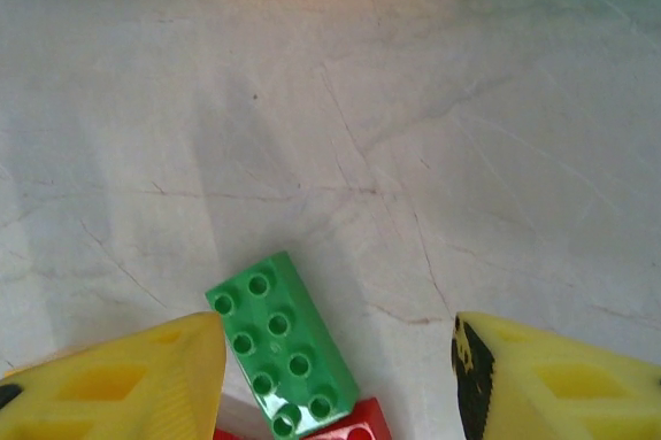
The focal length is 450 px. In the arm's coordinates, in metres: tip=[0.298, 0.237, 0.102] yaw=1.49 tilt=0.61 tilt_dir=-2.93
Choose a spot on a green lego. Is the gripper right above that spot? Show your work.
Green lego: at (293, 365)
Going straight down, the gripper lands at: (382, 280)
Error right in the picture: about -0.031 m
Error up in the picture: about -0.029 m
Picture right, in the arm's axes = (cos(yaw), sin(yaw)) = (cos(1.49), sin(1.49)) = (0.081, 0.997)
Picture up, in the arm's axes = (-sin(yaw), cos(yaw)) = (-0.997, 0.081)
Move = error right * picture right + error up * picture up = -0.031 * (0.081, 0.997) + (-0.029) * (-0.997, 0.081) = (0.026, -0.033) m
New position = tip + move = (0.298, 0.237) + (0.026, -0.033) = (0.324, 0.204) m
Length of the move = sqrt(0.026^2 + (-0.033)^2) = 0.042 m
Lined up (within 0.02 m)? 0.042 >= 0.02, so no
